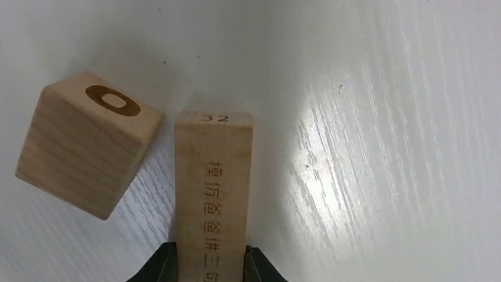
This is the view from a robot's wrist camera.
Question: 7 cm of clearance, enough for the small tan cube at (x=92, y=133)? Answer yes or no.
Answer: Yes.

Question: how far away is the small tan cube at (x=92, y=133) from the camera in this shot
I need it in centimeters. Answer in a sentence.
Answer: From where the picture was taken, the small tan cube at (x=92, y=133) is about 10.4 cm away.

